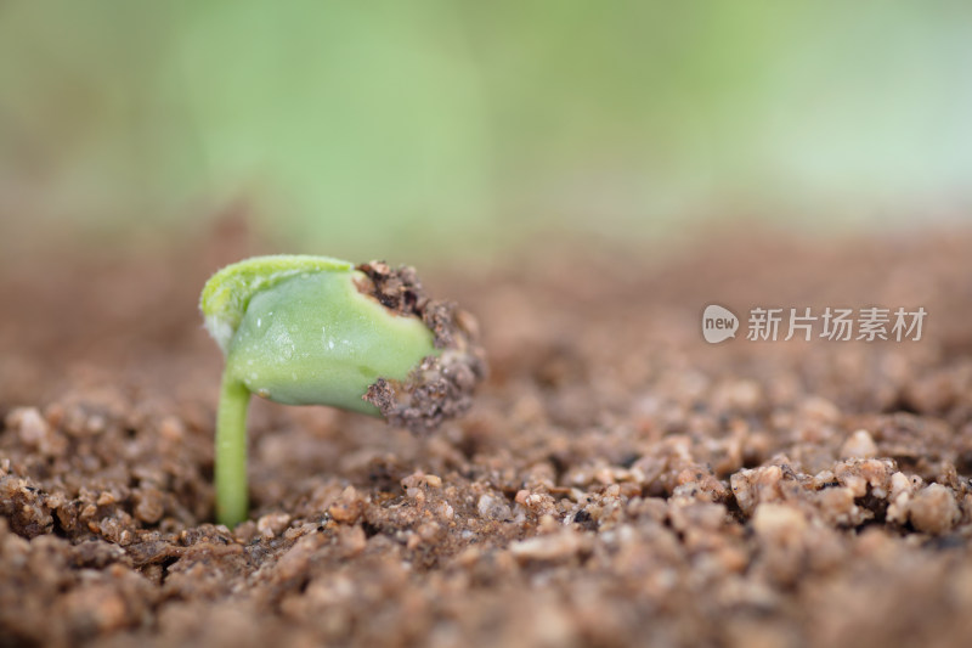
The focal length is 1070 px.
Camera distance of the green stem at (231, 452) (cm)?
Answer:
The depth is 7.0 cm.
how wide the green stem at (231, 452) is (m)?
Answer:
I'd put it at 0.002 m.
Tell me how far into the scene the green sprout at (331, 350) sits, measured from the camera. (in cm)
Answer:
Somewhere near 6.5 cm.
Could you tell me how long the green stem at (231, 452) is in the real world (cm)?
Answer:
1.0 cm or so.
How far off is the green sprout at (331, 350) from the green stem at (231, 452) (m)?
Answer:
Looks like 0.011 m.
